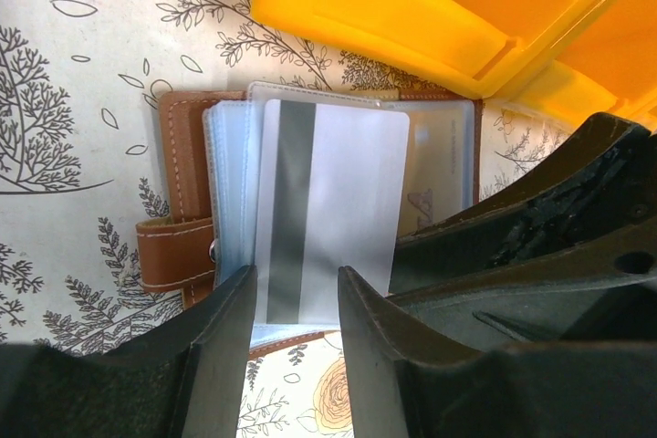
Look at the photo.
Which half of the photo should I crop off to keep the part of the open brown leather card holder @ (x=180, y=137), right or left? right
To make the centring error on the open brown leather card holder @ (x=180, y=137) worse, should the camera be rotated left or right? right
